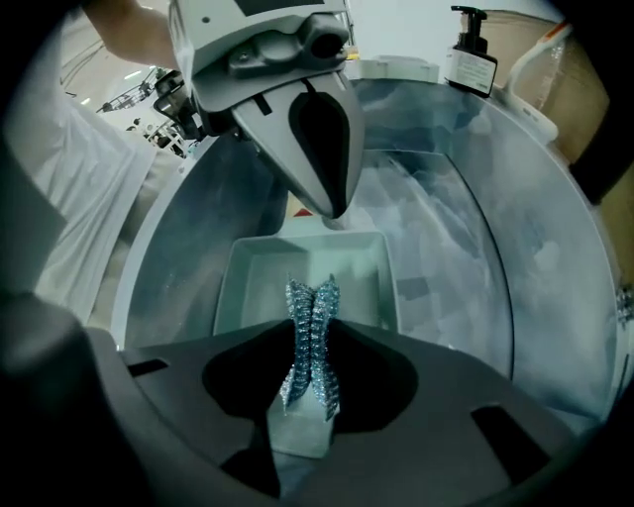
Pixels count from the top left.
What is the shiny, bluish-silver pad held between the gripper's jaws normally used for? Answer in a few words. Scrubbing dishes clean
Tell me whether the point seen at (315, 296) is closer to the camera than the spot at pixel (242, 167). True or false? True.
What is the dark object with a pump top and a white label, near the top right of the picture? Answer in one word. Bottle
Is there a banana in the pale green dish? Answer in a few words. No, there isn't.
